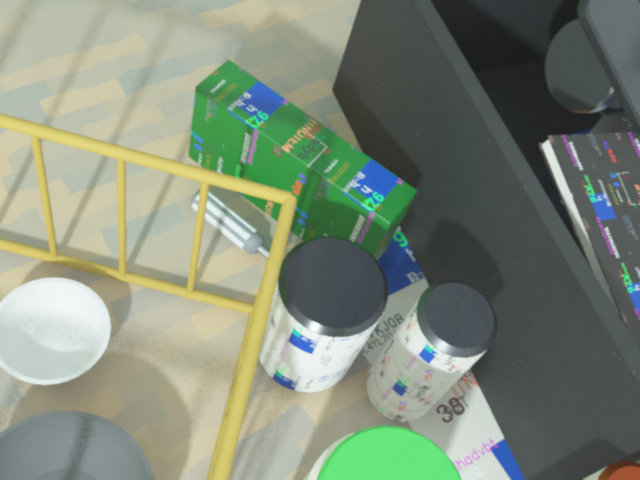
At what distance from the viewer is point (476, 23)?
724 millimetres

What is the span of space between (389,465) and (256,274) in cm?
24.6

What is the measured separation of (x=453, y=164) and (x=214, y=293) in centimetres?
20.7

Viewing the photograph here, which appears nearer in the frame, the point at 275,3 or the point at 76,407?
the point at 76,407

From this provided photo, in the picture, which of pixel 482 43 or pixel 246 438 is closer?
pixel 246 438

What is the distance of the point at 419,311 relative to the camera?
495 mm

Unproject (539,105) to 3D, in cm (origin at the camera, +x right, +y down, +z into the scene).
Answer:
(21.7, -13.3, 79.1)

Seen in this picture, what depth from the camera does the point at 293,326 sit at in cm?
51.2

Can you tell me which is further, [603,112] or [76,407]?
[603,112]

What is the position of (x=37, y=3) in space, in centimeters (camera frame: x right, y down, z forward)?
(-25.8, -21.6, 73.2)

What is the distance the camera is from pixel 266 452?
56.5 centimetres

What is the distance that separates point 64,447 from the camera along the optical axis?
20.69 inches

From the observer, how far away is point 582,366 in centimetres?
49.9

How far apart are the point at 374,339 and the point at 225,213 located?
15.4 centimetres

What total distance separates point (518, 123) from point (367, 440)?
440 mm

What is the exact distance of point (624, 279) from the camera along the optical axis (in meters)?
0.519

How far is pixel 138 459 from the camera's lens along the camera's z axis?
0.510 meters

